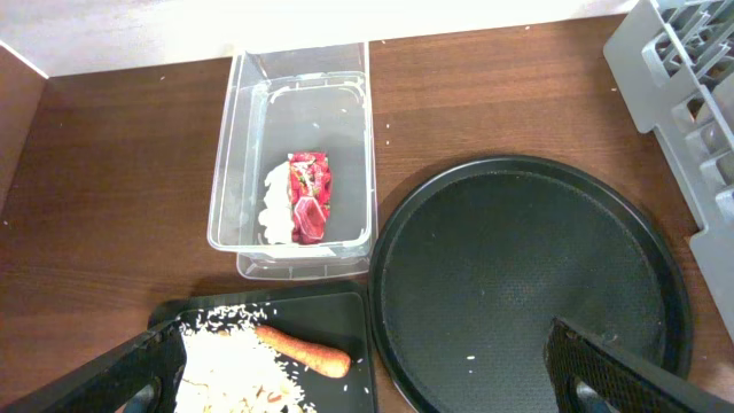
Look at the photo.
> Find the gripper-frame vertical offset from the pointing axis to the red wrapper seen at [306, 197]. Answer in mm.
It's 137 millimeters down in the gripper's frame.
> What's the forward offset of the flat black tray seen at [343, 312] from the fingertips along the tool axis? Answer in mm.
293 millimeters ahead.
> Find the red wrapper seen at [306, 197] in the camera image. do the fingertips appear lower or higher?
The fingertips are lower in the camera image.
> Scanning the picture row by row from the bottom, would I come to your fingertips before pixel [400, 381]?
No.
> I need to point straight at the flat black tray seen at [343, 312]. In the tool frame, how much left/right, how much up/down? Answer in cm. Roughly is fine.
Shift 3 centimeters left and 25 centimeters down.
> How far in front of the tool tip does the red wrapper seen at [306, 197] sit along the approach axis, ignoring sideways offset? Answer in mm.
Approximately 386 millimeters.
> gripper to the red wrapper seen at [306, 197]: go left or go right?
My answer: left.
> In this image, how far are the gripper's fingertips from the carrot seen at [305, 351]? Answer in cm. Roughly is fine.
Roughly 37 centimeters.
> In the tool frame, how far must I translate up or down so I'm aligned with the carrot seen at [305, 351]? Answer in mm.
Move 271 millimeters down.
